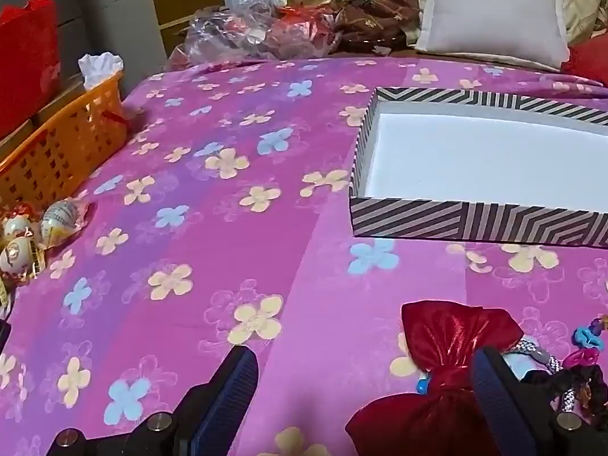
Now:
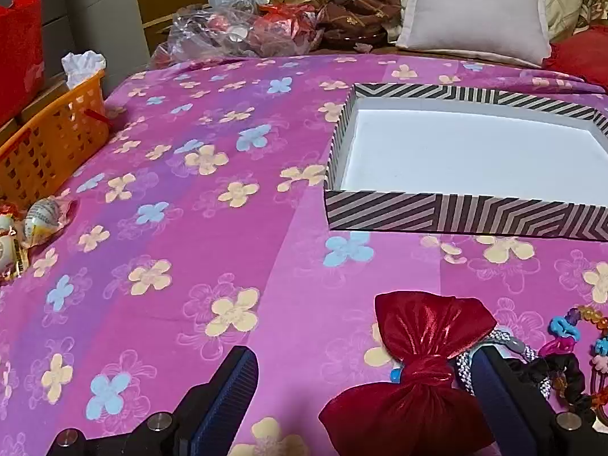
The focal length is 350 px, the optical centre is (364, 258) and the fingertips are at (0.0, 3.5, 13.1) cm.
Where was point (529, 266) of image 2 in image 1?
[553, 275]
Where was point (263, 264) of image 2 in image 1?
[286, 270]
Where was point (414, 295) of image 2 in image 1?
[442, 305]
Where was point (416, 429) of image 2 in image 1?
[442, 441]
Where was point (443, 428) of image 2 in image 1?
[470, 440]
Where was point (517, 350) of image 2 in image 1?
[542, 361]
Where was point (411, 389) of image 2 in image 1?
[438, 401]
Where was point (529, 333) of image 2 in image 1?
[554, 343]
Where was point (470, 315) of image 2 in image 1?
[497, 326]
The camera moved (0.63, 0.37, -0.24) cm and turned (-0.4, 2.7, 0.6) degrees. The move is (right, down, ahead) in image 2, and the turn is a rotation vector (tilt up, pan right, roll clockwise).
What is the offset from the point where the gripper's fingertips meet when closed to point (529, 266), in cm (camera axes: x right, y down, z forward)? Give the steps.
Match in image 1: (553, 275)
Lens distortion: too large to triangulate
Depth ≈ 23.4 cm
Right of the camera ≈ 11.9 cm
Down from the camera ≈ 0.5 cm
Offset = (right, down, depth) - fingertips = (11.9, 0.5, 23.4) - (0.0, 3.5, 13.1) = (11.9, -3.0, 10.3) cm
Between the fingers? no
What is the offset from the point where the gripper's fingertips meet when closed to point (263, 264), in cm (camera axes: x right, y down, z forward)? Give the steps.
Match in image 1: (286, 270)
Lens distortion: small
Without the rotation = (286, 270) rotated by (0.4, -2.7, -0.6) degrees = (269, 269)
Shift in x = 269 - 263 = 6 px, too small to triangulate
Depth ≈ 24.5 cm
Right of the camera ≈ -7.3 cm
Down from the camera ≈ 0.4 cm
Offset = (right, down, depth) - fingertips = (-7.3, 0.4, 24.5) - (0.0, 3.5, 13.1) = (-7.3, -3.1, 11.4) cm
Between the fingers? no
